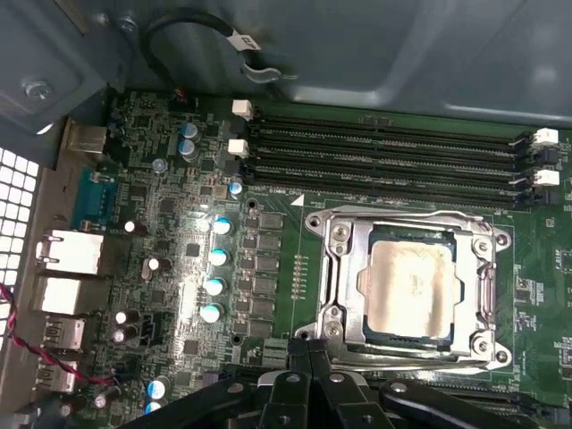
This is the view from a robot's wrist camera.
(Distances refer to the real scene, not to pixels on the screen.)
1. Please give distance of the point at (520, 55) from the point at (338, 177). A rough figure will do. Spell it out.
nine centimetres
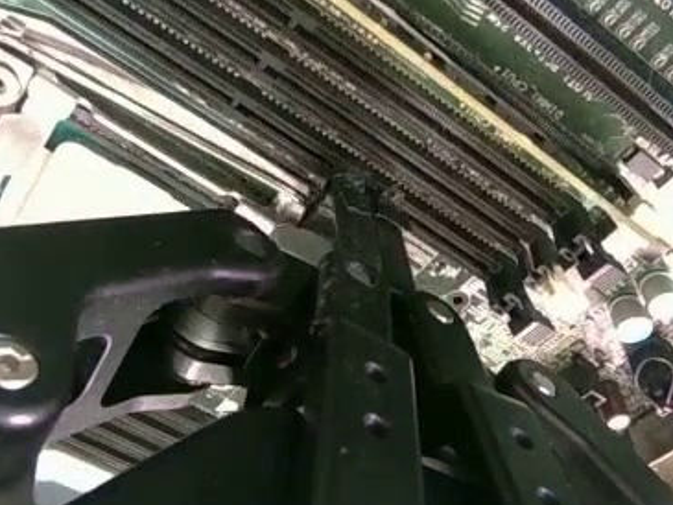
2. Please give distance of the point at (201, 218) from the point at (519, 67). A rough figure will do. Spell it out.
seven centimetres
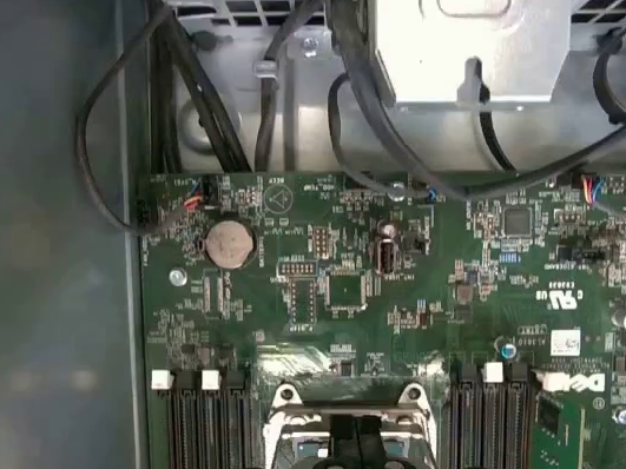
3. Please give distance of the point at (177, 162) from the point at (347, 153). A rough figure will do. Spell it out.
eight centimetres
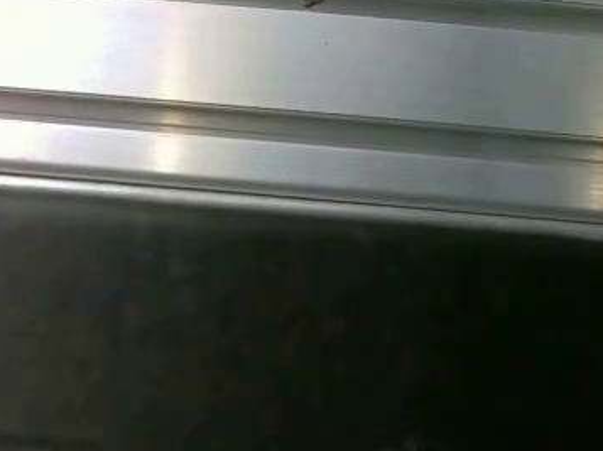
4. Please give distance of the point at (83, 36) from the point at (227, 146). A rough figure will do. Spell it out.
six centimetres
